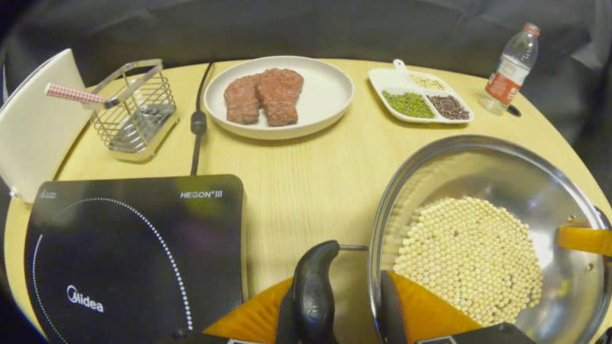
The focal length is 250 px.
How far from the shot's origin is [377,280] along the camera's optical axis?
0.122m

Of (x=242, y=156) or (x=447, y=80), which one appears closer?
(x=242, y=156)

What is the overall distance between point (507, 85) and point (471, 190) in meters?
0.293

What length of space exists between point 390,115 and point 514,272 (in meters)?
0.291

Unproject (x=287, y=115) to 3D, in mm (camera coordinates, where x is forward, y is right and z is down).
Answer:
(303, -24, -80)

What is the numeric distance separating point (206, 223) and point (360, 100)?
1.003ft

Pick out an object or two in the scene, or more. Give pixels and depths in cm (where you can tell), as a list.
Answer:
- white board (31, 128)
- cooktop (136, 259): 14.0 cm
- tray (419, 97): 35.8 cm
- black cord (198, 120)
- plate (322, 97): 35.6 cm
- bottle (512, 70): 29.3 cm

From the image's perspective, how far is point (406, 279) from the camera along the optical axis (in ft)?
0.420

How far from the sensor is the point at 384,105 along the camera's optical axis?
360mm

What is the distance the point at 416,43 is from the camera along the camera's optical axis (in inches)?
17.04

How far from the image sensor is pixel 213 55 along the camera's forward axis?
443mm

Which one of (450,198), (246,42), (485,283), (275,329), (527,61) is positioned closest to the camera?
(275,329)

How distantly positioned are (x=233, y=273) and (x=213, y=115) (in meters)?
0.219

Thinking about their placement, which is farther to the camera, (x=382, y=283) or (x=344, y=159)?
(x=344, y=159)

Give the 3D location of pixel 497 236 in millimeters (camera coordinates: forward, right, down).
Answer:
(196, 199, 80)

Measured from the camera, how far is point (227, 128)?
28.6cm

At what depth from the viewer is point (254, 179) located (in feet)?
0.862

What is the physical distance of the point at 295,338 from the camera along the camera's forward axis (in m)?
0.086
